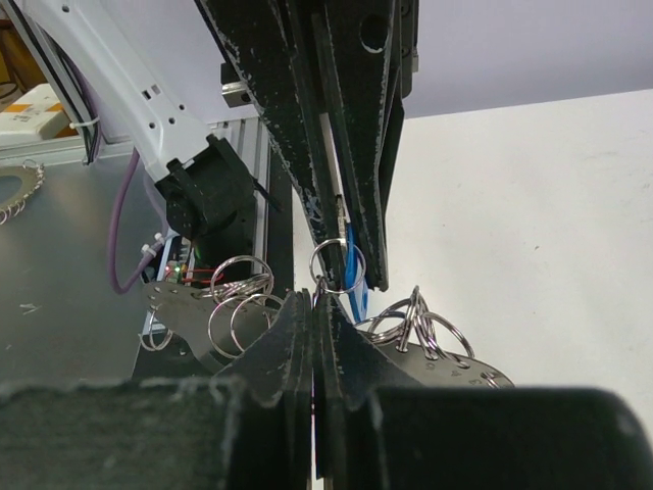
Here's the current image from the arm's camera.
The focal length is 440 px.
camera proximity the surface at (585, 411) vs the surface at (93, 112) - the surface at (585, 411)
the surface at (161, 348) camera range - 45.1 cm
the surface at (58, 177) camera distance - 69.7 cm
